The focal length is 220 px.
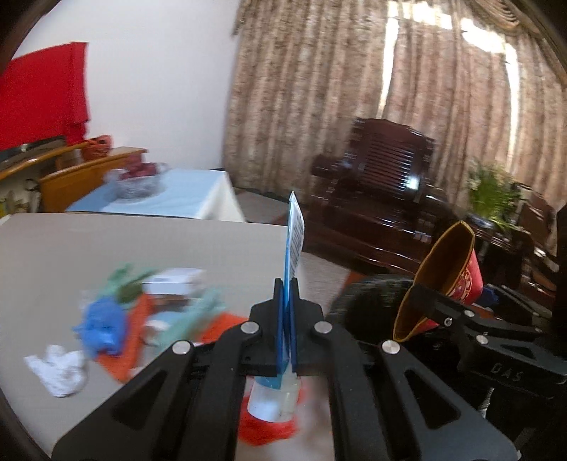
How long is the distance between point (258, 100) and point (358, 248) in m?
1.83

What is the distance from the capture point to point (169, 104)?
1594 millimetres

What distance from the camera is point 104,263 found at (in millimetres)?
329

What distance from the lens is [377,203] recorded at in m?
1.50

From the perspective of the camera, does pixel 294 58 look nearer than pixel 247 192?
Yes

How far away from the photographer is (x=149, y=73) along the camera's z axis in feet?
4.03

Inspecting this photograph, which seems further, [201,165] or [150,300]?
[201,165]

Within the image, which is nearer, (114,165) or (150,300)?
(150,300)

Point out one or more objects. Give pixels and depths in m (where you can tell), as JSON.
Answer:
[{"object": "bin", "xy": [368, 301], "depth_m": 0.365}, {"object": "red cloth", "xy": [38, 95]}, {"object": "cup", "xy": [450, 277], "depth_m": 0.113}, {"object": "grey table", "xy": [141, 241], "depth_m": 0.419}, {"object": "green plant", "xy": [492, 191]}, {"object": "dark wooden armchair", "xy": [383, 177], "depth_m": 1.582}]

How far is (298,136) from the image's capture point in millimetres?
1994

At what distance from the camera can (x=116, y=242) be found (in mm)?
396

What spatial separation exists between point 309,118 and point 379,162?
800 millimetres

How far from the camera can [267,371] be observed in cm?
6.5

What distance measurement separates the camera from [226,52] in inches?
72.18

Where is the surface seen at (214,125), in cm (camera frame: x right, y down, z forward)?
(-83.4, -125.8, 223.9)

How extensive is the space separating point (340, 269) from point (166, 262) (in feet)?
3.64

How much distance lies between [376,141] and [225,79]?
1.87m

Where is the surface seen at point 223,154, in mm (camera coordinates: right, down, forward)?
(-779, -984, 2528)
